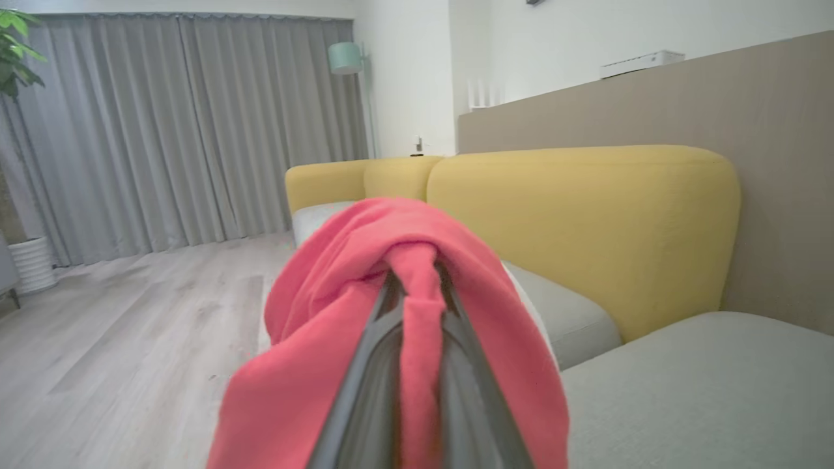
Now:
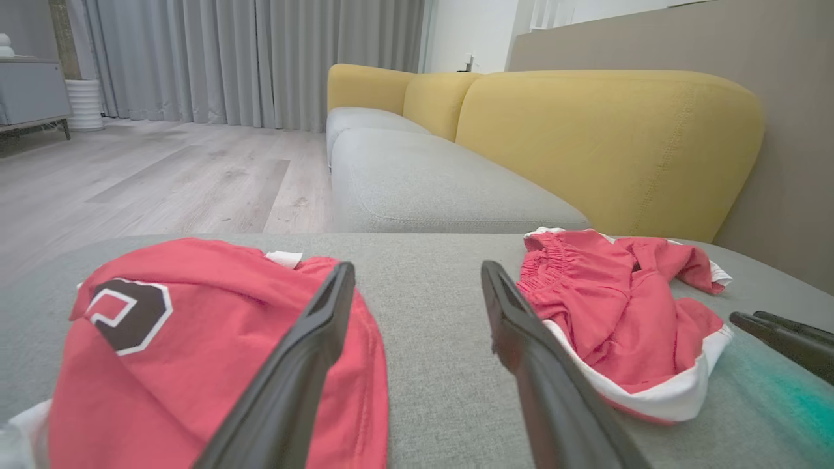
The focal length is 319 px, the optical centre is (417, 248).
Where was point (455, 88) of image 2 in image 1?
[416, 173]
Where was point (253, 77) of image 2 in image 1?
[208, 194]
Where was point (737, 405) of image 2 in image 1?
out of view
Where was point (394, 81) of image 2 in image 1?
[351, 171]
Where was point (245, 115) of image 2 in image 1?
[206, 232]
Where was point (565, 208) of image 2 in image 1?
[581, 304]
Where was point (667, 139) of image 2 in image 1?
[661, 222]
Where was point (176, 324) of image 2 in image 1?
out of view
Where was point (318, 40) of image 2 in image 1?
[267, 146]
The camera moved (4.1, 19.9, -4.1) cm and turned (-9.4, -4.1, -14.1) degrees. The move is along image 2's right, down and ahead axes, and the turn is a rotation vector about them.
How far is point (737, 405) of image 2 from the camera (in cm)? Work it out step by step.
Match in image 1: out of view, so can't triangulate
Depth ≈ 21.7 cm
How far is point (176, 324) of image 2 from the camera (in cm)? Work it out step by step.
Match in image 1: out of view, so can't triangulate
Depth ≈ 16.4 cm
